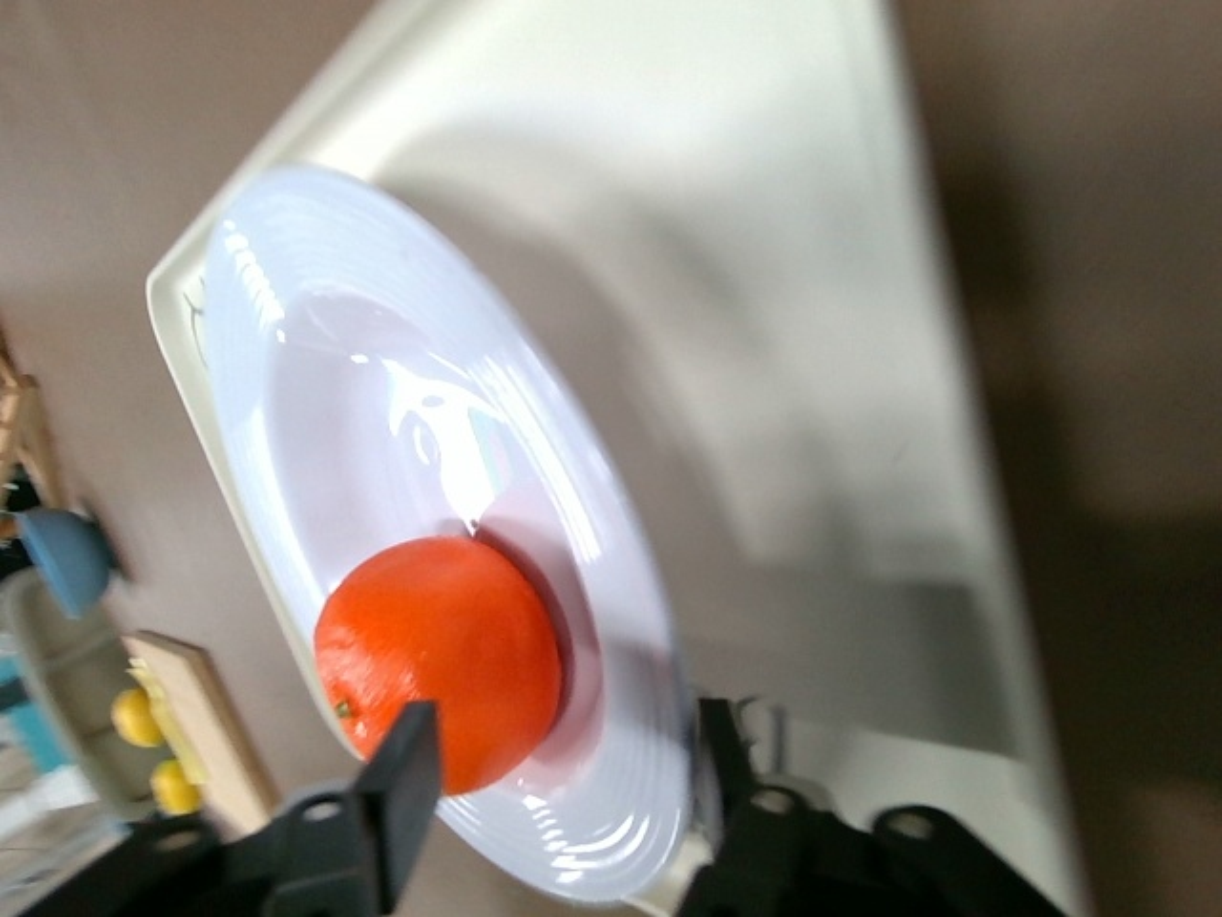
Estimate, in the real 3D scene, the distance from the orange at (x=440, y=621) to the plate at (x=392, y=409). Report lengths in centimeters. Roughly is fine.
Approx. 7 centimeters.
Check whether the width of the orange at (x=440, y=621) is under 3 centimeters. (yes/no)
No.
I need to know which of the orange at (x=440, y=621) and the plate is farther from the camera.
The plate.
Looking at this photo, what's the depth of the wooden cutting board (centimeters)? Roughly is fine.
Approx. 74 centimeters.
